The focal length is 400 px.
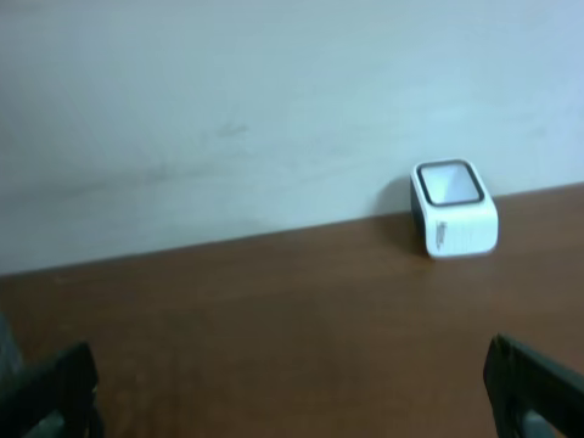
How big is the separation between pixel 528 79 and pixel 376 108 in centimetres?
21.6

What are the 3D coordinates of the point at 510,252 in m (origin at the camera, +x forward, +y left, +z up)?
(0.501, -0.279, -0.043)

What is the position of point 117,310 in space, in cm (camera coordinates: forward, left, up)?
(51.8, 23.0, -12.1)

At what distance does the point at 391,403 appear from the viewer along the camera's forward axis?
345mm

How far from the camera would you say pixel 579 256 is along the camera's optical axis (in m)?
0.474

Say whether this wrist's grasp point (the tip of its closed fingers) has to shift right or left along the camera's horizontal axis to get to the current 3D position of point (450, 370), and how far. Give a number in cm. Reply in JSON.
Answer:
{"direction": "right", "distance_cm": 14.9}

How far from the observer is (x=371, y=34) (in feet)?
1.669

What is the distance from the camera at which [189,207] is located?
2.003 ft

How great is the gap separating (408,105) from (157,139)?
35.6 centimetres

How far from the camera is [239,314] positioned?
0.478 meters

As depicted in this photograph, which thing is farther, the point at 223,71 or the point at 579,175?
the point at 579,175

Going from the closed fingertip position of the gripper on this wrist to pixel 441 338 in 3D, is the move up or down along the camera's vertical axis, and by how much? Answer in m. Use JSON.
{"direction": "down", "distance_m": 0.088}

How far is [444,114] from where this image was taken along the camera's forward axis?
56.3 cm

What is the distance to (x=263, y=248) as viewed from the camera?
59.8 cm

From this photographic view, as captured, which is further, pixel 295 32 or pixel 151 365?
pixel 295 32

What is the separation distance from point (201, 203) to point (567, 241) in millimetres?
508

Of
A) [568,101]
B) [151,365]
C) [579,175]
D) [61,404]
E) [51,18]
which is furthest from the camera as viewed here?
[579,175]

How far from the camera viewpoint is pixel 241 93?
1.752 feet

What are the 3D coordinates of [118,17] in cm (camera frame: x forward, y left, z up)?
(48.5, 21.4, 24.9)

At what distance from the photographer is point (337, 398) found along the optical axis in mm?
358

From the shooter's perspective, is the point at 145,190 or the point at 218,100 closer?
the point at 218,100

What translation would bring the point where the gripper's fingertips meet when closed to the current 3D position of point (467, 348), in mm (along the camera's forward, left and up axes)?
(288, -172, -93)

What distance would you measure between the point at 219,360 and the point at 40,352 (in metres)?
0.230

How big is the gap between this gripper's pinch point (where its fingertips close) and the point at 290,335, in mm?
352

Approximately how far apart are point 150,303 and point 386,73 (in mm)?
441

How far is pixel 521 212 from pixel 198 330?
483 mm

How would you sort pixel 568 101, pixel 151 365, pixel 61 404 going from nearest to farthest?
pixel 61 404 → pixel 151 365 → pixel 568 101
